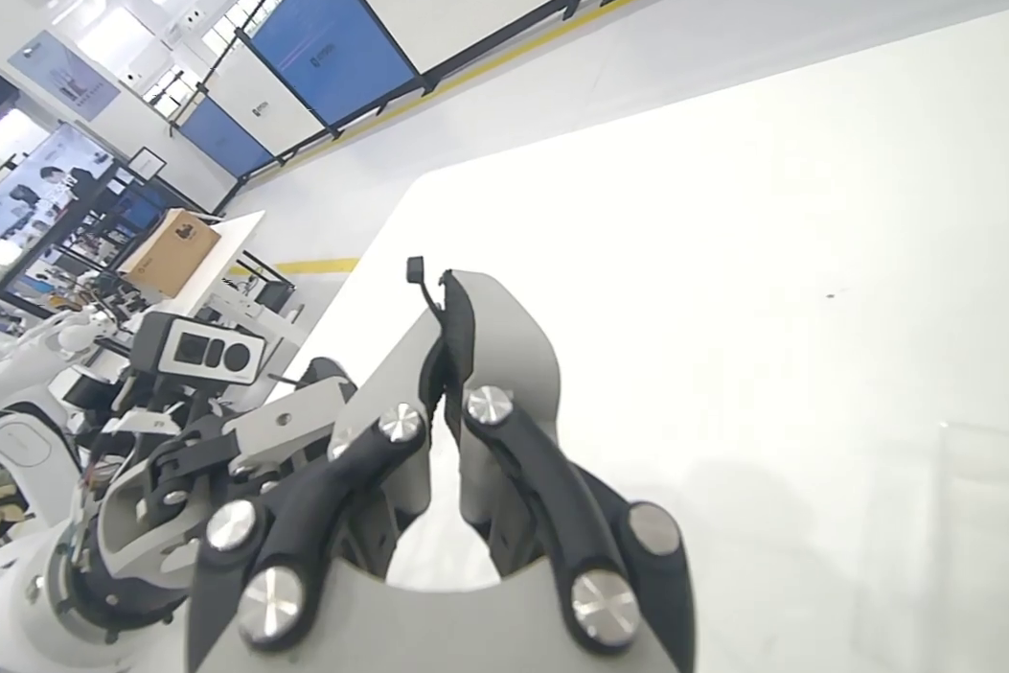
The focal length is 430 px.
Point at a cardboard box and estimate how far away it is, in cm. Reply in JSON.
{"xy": [160, 267], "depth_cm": 147.6}
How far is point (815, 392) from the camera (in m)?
0.227
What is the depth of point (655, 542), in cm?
7.0
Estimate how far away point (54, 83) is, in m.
3.730
